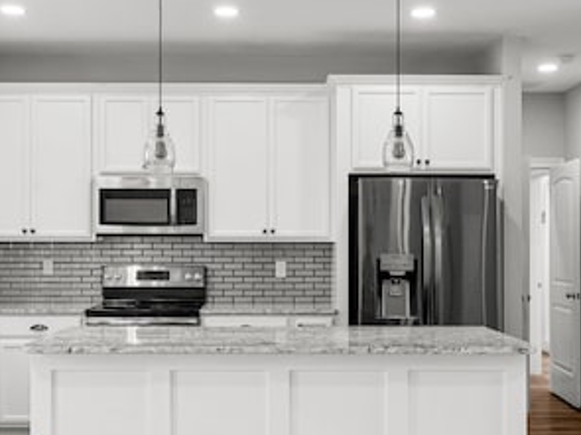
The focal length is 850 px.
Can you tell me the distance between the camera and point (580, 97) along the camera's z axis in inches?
286

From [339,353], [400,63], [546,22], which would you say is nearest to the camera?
[339,353]

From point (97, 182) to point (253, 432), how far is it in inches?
111

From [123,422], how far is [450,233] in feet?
8.57

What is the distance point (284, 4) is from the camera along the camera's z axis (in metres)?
4.90

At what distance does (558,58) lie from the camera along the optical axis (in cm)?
616

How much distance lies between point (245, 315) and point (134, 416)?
6.91 feet

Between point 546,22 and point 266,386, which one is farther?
point 546,22

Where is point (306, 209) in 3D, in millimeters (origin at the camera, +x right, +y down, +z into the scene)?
(107, -53, 5845)

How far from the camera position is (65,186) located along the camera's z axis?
5.83 meters

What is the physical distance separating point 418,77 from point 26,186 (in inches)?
109

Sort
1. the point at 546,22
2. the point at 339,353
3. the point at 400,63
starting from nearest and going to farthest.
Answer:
1. the point at 339,353
2. the point at 546,22
3. the point at 400,63

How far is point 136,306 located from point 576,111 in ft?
13.5

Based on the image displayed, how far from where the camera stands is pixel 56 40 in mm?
5721

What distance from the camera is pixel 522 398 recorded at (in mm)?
3447

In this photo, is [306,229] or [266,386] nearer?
[266,386]

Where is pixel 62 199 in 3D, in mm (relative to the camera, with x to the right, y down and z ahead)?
(-1577, -121, 5833)

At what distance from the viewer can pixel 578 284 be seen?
21.7 ft

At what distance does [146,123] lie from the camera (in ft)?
19.2

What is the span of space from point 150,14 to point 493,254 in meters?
2.57

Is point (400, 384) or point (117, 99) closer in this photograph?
point (400, 384)

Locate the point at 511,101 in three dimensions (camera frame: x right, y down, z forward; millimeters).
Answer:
(1455, -765, 5640)

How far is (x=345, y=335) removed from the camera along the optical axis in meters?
3.74
